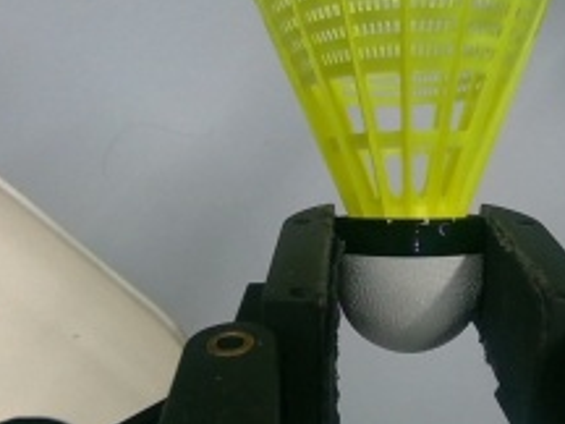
I'm wondering how far the spot at pixel column 1, row 393 is from the spot at pixel column 92, row 315. (Unit: mm)
Roughly 51 mm.

Assess if the spot at pixel column 294, row 113 is at a larger distance from the camera than the spot at pixel column 92, row 315.
Yes.

I need to know if the spot at pixel column 71, row 129 is closer than 600 mm to the camera.
Yes.

What is the range offset of the spot at pixel column 228, row 171 behind the spot at pixel column 351, row 14? (Unit: mm)
Roughly 256 mm.

Could you estimate how far the spot at pixel column 1, row 393 is from the camera? (Unit: mm)
Roughly 277 mm.

